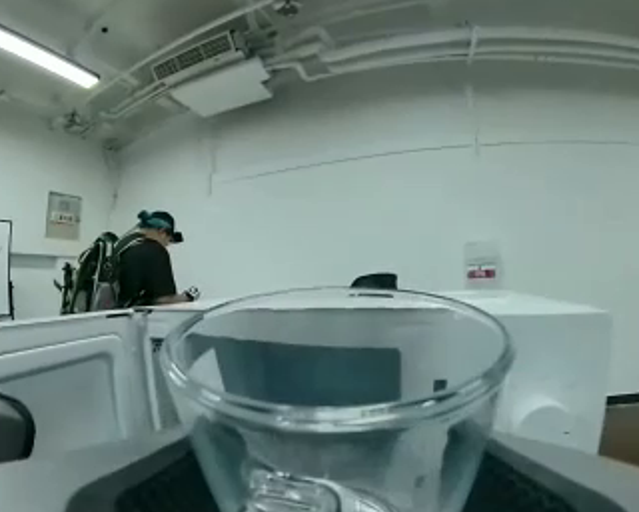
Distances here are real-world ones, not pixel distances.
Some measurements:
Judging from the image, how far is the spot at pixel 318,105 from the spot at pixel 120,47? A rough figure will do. 2.1 meters
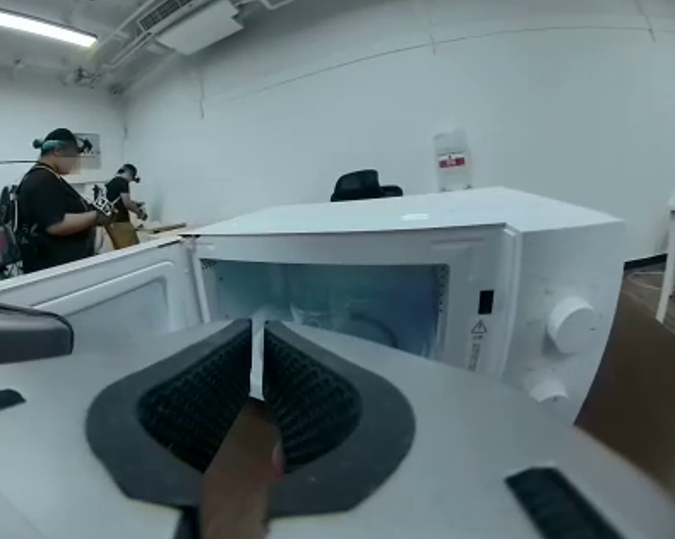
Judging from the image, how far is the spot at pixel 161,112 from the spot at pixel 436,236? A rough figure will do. 3.9 meters
